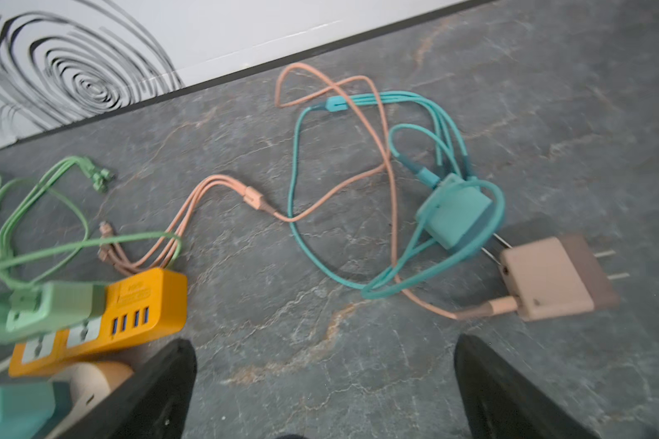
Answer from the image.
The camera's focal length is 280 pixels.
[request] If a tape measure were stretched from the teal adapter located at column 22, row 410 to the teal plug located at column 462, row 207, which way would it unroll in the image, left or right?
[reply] Right
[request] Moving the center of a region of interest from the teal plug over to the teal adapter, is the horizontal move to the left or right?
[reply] Left
